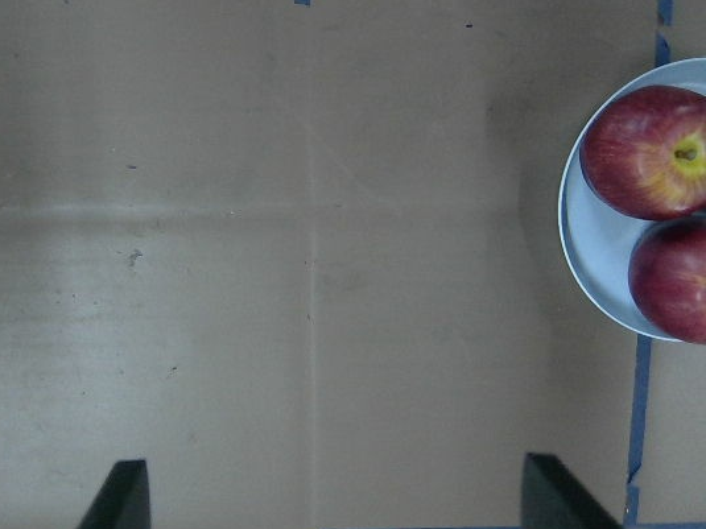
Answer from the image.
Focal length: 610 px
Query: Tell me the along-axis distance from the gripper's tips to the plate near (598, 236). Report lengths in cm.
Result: 25.0 cm
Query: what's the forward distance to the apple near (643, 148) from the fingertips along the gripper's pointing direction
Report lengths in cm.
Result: 18.7 cm
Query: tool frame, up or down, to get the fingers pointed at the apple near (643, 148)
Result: up
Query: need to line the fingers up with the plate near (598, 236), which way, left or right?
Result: right
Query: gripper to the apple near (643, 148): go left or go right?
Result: right
